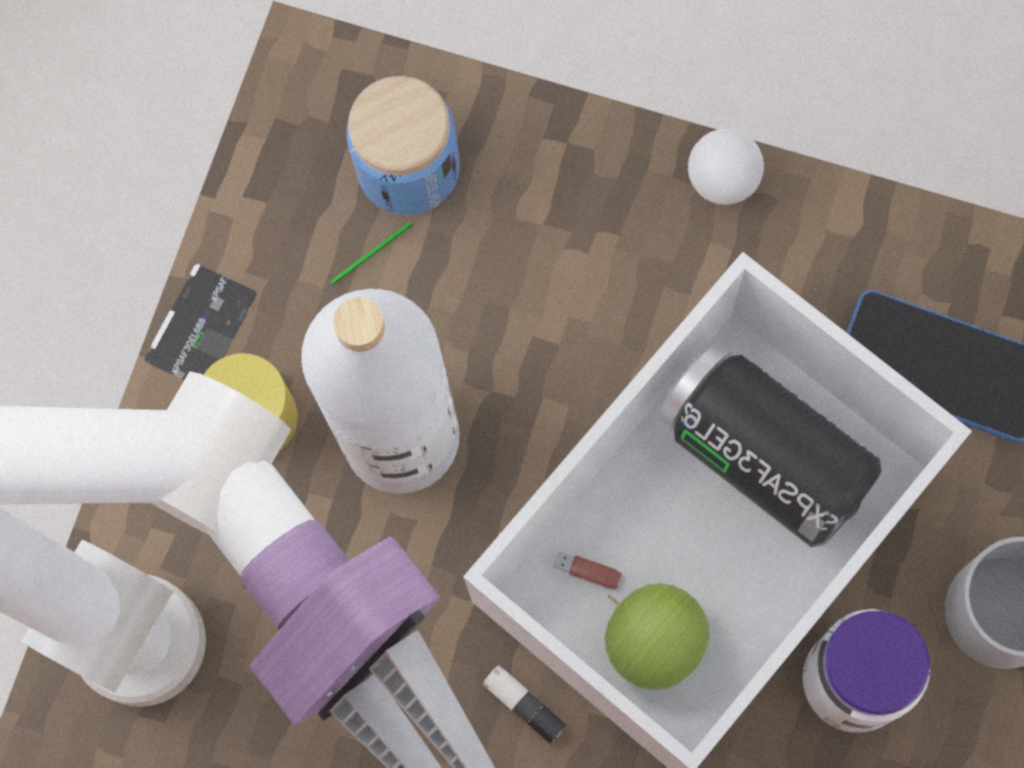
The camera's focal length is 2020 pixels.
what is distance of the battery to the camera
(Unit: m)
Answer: 1.44 m
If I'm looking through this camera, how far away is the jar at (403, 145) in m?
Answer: 1.47 m
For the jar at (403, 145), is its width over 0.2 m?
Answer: nope
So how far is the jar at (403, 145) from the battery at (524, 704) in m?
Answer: 0.41 m
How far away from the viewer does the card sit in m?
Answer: 1.54 m
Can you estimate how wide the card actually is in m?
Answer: 0.05 m
